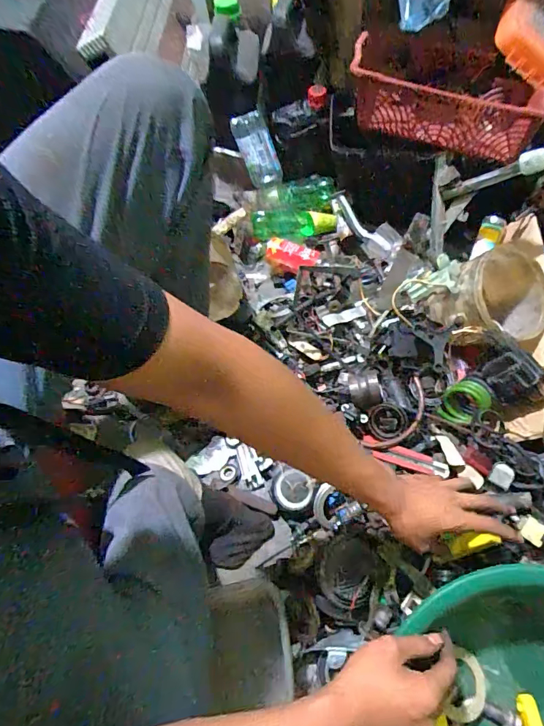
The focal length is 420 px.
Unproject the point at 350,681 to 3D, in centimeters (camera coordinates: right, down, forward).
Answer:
(7.7, 29.1, 37.9)

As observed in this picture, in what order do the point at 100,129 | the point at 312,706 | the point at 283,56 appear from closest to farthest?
the point at 312,706
the point at 100,129
the point at 283,56

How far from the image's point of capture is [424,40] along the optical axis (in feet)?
2.78

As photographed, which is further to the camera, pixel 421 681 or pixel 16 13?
pixel 16 13

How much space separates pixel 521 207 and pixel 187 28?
78.6 cm

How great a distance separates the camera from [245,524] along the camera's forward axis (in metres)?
0.66

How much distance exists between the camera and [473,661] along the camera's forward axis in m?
0.49

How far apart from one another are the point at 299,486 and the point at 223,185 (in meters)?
0.66

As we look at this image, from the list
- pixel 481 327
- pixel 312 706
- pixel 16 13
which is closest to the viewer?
pixel 312 706

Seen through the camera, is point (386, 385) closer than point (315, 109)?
Yes

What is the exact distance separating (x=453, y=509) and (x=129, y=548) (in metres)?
0.39

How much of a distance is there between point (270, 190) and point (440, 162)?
1.171ft

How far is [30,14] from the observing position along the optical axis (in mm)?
723

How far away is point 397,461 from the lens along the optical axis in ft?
1.98

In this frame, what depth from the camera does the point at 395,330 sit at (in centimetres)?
62.4

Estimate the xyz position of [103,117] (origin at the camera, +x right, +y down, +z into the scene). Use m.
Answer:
(-0.166, -0.256, 0.463)

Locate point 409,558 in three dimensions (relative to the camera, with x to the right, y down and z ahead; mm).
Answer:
(200, 274, 563)

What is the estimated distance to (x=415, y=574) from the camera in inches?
21.83

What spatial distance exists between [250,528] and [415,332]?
1.282ft

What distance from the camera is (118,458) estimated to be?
57.8cm

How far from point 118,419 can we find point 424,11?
0.86 m

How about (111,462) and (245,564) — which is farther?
(245,564)

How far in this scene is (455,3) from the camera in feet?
2.53
